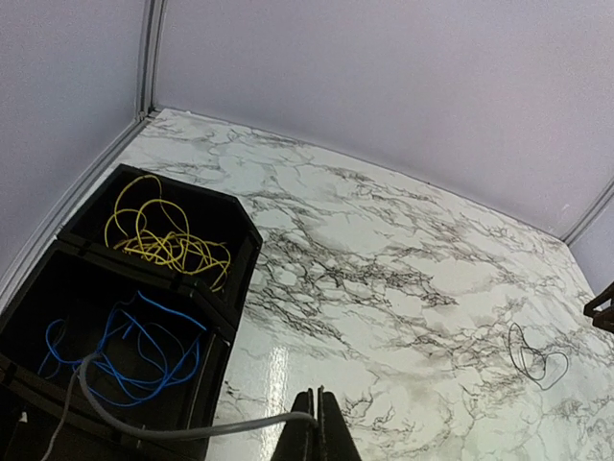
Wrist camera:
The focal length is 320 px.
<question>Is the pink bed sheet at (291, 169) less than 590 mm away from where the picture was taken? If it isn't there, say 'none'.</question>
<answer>none</answer>
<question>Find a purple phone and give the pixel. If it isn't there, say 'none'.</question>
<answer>none</answer>
<question>How much is the distance from the spot at pixel (363, 351) to the spot at pixel (260, 299)?</question>
<answer>around 126 mm</answer>
<question>Give me the direct distance from the spot at pixel (525, 176) to the spot at pixel (296, 383).</question>
<answer>around 719 mm</answer>
